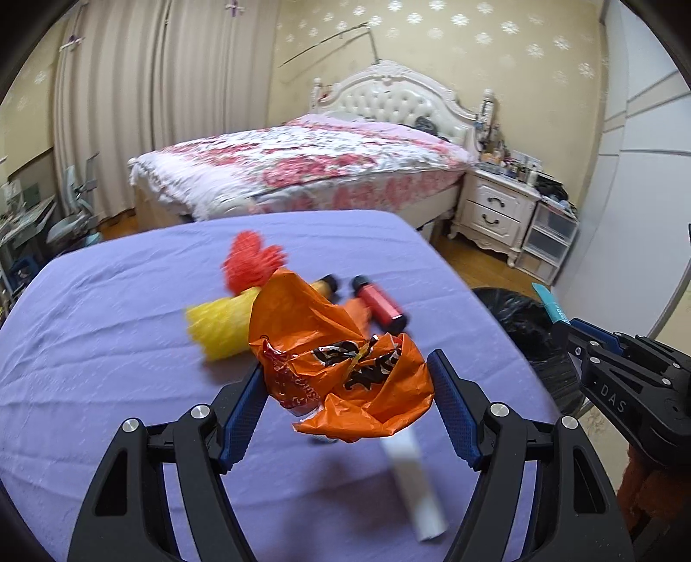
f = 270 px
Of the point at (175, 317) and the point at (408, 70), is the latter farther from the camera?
yes
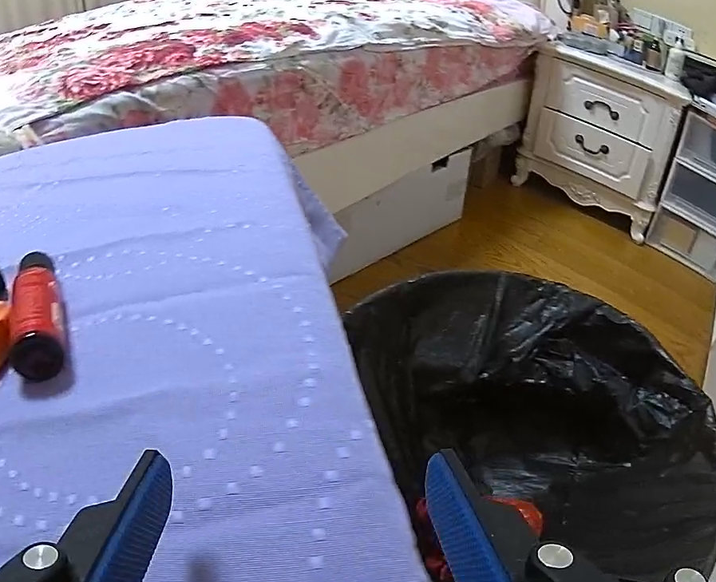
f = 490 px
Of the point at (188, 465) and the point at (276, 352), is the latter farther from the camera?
yes
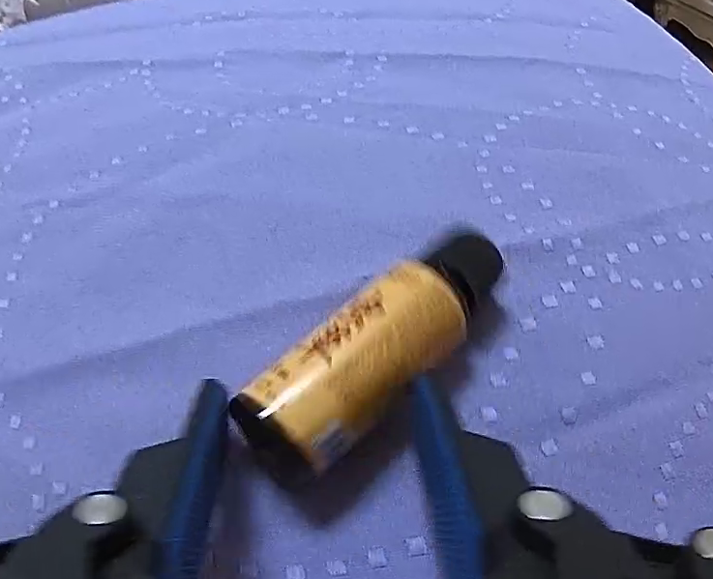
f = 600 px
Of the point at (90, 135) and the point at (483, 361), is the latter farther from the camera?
no
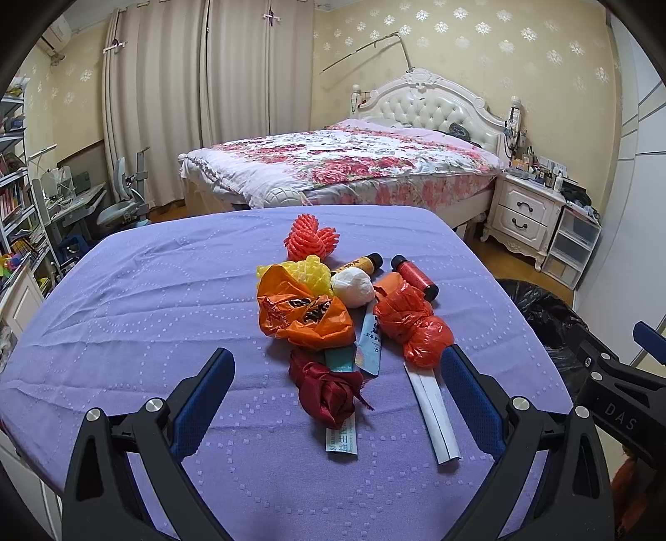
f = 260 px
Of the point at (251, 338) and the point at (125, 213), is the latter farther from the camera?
yes
